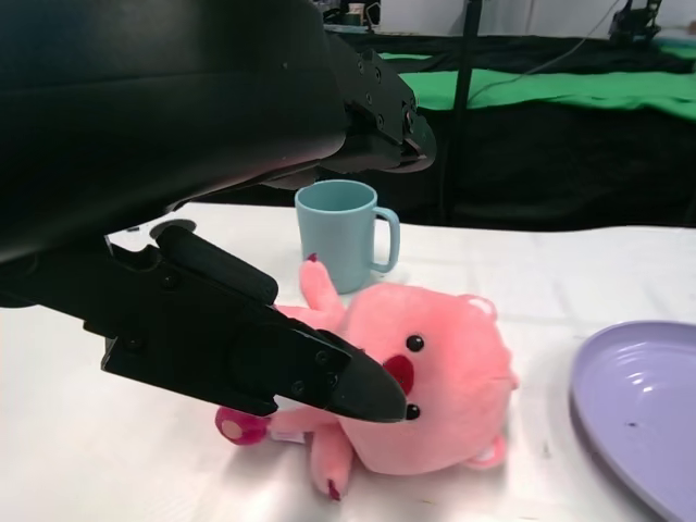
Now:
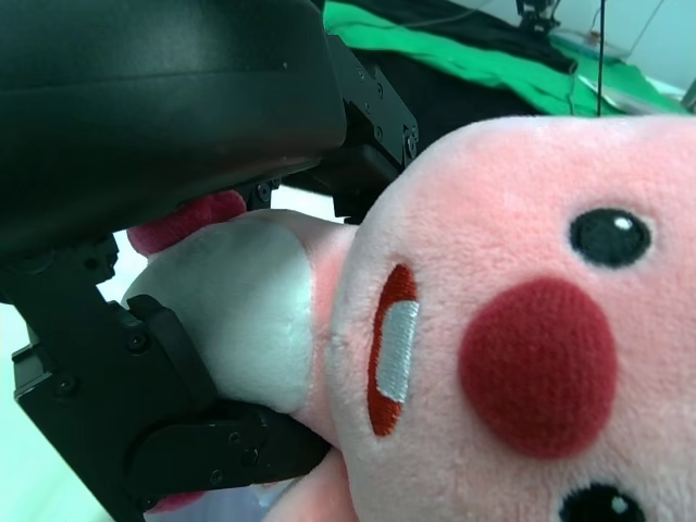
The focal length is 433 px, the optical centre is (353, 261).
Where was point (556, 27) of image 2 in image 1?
[659, 31]
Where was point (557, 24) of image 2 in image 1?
[659, 28]
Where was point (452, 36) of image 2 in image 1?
[570, 71]
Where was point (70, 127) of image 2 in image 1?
on the gripper
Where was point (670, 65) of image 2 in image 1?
out of view
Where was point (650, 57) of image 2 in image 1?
out of view
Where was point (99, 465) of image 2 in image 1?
on the gripper
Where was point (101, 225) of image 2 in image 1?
on the gripper
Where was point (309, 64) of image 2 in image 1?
on the gripper
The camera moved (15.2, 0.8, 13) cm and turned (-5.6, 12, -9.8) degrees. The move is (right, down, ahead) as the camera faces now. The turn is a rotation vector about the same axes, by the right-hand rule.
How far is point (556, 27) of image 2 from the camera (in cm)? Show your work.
Same point in image 1: (659, 31)
Lens distortion: small
With the camera's turn undone = (659, 31) rotated by (5.6, -12, 9.8) degrees = (584, 52)
Shift in x = 584 - 556 = 28 px
Pixels from centre = 584 - 353 = 231 px
Depth = (focal length * move right - pixels from centre * move ahead) / shift = (433 * 15.2 - 231 * 13) / 28 = (6581.6 - 3003) / 28 = 3578.6 / 28 = 127.8 cm
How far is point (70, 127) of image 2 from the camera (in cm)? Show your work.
Same point in image 1: it moves with the camera, so can't triangulate
Depth ~ 5.5 cm
